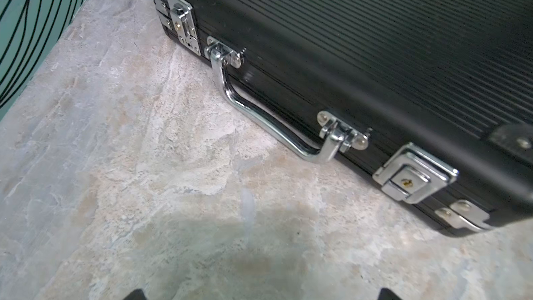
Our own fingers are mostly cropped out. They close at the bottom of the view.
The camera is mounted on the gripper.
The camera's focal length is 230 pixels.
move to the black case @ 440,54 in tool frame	0.119 m right / 0.084 m up / 0.102 m forward
